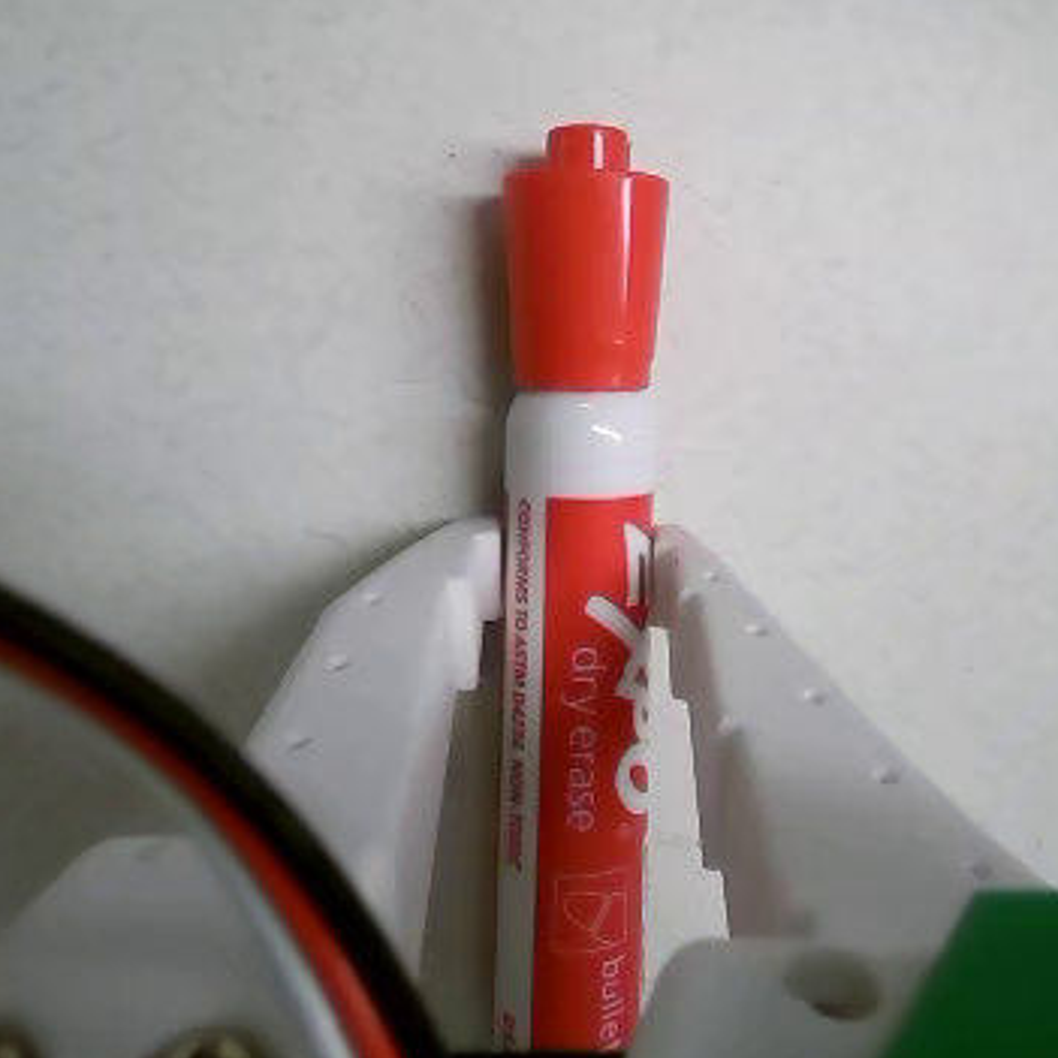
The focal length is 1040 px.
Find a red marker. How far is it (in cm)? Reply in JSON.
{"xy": [589, 260], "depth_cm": 12.3}
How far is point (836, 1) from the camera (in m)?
0.133
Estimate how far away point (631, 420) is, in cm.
12.9
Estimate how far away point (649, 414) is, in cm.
13.1
